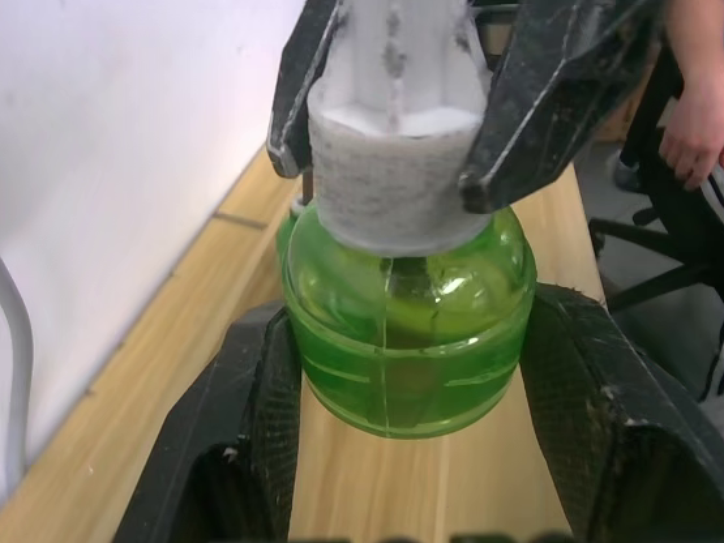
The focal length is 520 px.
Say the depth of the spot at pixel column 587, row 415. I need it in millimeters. approx. 66 mm
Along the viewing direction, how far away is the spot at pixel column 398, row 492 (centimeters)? approx. 25.0 cm
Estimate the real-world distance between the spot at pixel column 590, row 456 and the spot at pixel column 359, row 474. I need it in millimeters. approx. 208 mm
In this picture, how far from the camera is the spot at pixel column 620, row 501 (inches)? approx. 2.5 in
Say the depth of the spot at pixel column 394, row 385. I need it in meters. approx. 0.080 m
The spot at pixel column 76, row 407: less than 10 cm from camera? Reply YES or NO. NO
